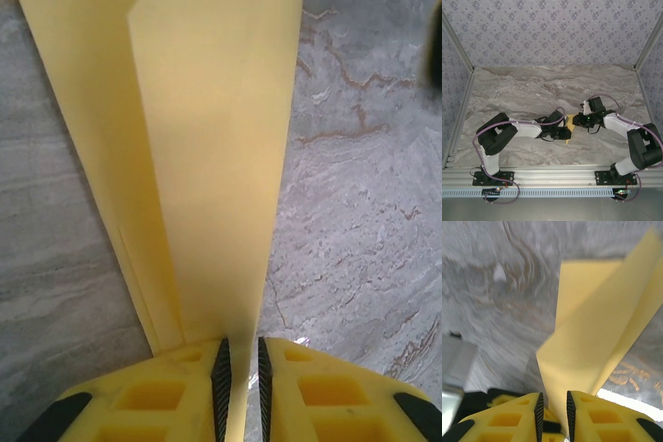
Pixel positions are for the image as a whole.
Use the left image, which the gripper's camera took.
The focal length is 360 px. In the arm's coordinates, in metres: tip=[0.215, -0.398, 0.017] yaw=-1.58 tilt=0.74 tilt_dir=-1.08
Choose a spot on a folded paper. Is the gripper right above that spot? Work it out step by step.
Folded paper: pixel (214, 166)
Spot straight below the gripper: (239, 356)
Error right in the image ≈ -0.010 m
Error up in the image ≈ 0.048 m
Image right, in the arm's axes = (cos(yaw), sin(yaw)) = (cos(-1.58), sin(-1.58)) = (-0.009, -1.000)
Image up, in the arm's axes = (-sin(yaw), cos(yaw)) = (1.000, -0.009)
Move = error right × image right + error up × image up = -0.010 × (-0.009, -1.000) + 0.048 × (1.000, -0.009) = (0.048, 0.010) m
Target = tip + move = (0.215, -0.398) + (0.048, 0.010) = (0.263, -0.388) m
Distance to move = √(0.048² + 0.010²) = 0.049 m
Lined up (within 0.02 m)? 0.049 ≥ 0.02, so no
